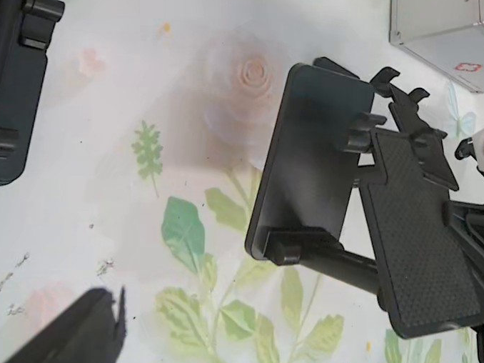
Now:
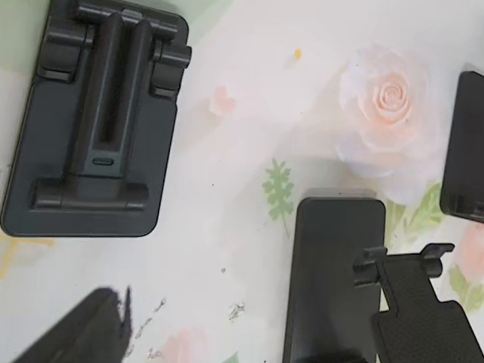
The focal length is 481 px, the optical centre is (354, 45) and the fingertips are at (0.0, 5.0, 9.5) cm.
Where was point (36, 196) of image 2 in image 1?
out of view
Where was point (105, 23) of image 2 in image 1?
out of view
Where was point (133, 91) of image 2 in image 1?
[3, 35]
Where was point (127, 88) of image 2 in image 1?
out of view
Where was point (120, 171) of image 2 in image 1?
out of view
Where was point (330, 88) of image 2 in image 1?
[197, 61]
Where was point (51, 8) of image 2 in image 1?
out of view
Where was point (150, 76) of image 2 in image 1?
[20, 26]
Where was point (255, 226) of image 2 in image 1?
[124, 184]
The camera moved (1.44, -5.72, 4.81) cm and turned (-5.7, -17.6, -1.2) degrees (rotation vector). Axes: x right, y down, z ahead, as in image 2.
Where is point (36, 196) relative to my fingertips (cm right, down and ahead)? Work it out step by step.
In image 1: out of view, so can't triangulate
Depth by eye ≈ 21.8 cm
Right of the camera ≈ -14.4 cm
Down from the camera ≈ 6.5 cm
Offset = (right, down, depth) - fingertips = (-14.4, 6.5, 21.8) - (0.0, 5.0, 9.5) = (-14.4, 1.5, 12.3) cm
Between the fingers? no
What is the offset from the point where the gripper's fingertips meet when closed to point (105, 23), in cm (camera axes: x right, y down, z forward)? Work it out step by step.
In image 1: out of view, so can't triangulate
Depth by eye ≈ 24.1 cm
Right of the camera = (x - centre x) * depth / focal length = (105 - 354) * 24.1 / 481 = -12.5 cm
Down from the camera = (y - centre y) * depth / focal length = (23 - 45) * 24.1 / 481 = -1.1 cm
Offset = (right, down, depth) - fingertips = (-12.5, -1.1, 24.1) - (0.0, 5.0, 9.5) = (-12.5, -6.1, 14.6) cm
Between the fingers? no
